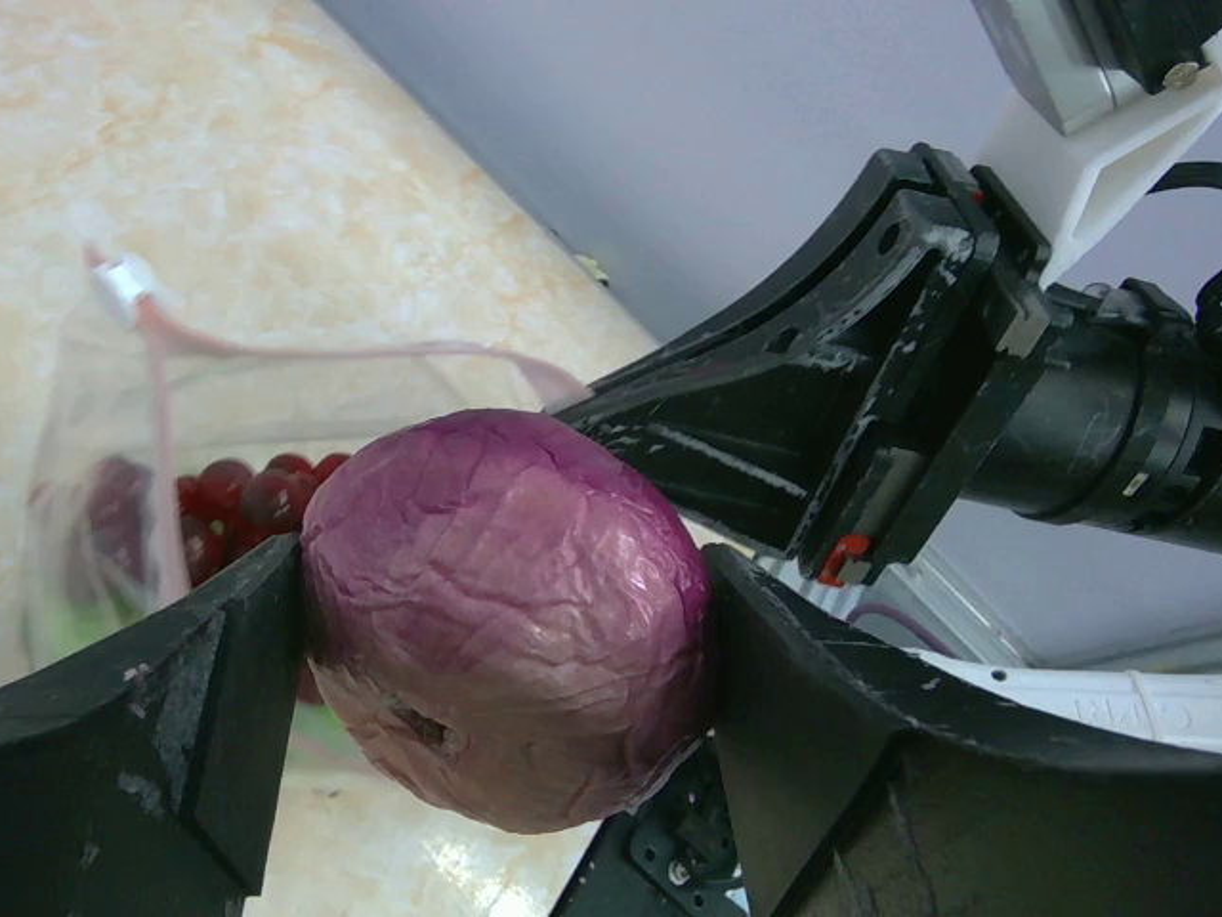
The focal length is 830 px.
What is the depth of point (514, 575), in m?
0.114
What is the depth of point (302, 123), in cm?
61.9
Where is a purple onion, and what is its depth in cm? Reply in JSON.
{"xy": [508, 612], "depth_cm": 11.3}
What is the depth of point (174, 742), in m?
0.087
